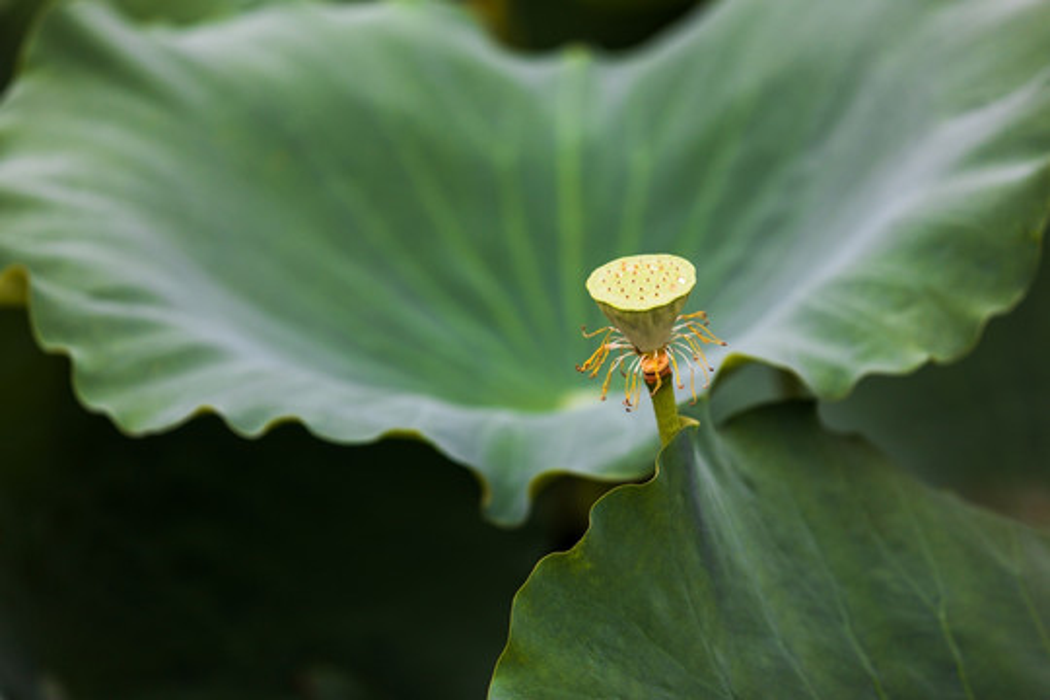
In reality, the lotus seed pod at x=642, y=296 is 36 mm wide.
Going straight from the flower stem at x=665, y=411 to the lotus seed pod at x=642, y=296 covers 61 mm.
The true width of the flower stem is 9 mm.
